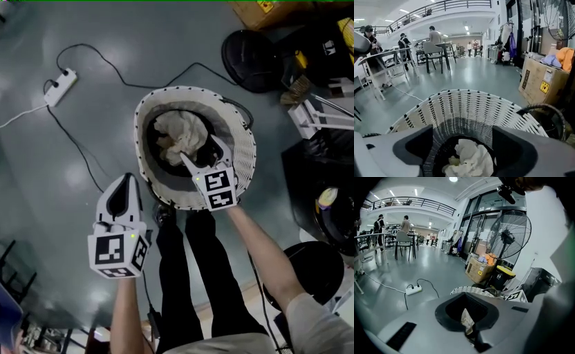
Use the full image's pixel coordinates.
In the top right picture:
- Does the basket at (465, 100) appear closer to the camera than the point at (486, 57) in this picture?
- yes
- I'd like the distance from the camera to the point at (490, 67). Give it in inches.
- 88.3 in
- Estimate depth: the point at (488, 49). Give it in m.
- 3.858 m
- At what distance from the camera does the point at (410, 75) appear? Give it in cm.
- 200.4 cm
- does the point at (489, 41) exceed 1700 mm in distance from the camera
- yes
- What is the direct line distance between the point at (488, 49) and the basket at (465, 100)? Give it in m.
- 4.435 m
